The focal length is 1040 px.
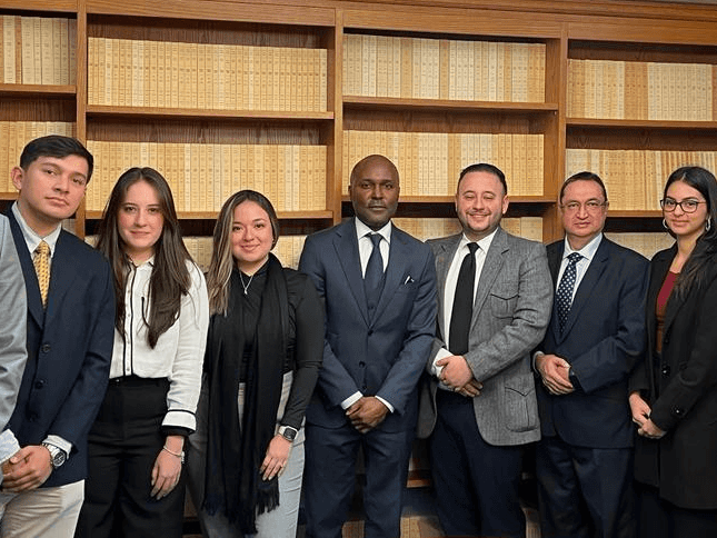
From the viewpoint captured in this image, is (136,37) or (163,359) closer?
(163,359)

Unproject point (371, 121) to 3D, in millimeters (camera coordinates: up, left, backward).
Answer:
(665, -61, -4648)

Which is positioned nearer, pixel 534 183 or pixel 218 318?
pixel 218 318

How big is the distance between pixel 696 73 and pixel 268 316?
7.77 feet

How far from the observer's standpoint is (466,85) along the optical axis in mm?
4489

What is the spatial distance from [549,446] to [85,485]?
66.9 inches

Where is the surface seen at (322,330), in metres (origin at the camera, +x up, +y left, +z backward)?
(-0.22, 0.12, -3.72)

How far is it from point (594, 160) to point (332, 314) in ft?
5.01

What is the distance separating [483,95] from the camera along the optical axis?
451cm

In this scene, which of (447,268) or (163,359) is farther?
(447,268)

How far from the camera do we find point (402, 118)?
184 inches

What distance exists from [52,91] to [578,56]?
2330 mm

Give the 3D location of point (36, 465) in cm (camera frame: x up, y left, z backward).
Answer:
(-57, 94, -313)

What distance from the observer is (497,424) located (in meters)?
3.91

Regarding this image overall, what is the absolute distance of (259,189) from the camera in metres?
4.30

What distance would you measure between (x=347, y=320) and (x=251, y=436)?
1.78 ft

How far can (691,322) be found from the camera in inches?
142

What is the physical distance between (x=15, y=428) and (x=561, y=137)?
252 cm

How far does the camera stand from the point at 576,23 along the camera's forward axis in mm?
4421

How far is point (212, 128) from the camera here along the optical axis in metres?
4.49

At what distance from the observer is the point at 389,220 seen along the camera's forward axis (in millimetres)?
3964
